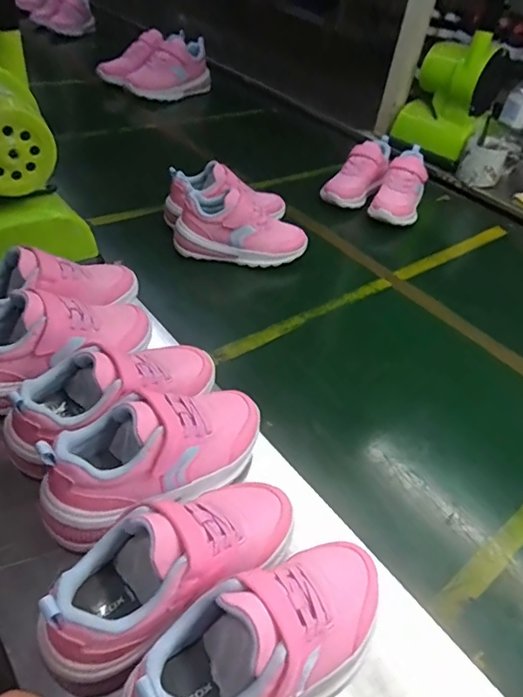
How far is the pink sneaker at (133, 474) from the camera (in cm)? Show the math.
Edge pixels: (39, 505), (256, 404)
Real size across the view ≈ 19.8 cm
Size in pixels = sqrt((256 - 39)^2 + (505 - 404)^2) = 239 px
Focal length ≈ 510 px
Depth = focal length * real size / size in pixels = 510 * 19.8 / 239 = 42.3 cm
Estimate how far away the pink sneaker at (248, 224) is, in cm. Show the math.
Edge pixels: (175, 222), (308, 242)
Real size across the view ≈ 20.1 cm
Size in pixels = sqrt((308 - 175)^2 + (242 - 222)^2) = 134 px
Depth = focal length * real size / size in pixels = 510 * 20.1 / 134 = 76.5 cm
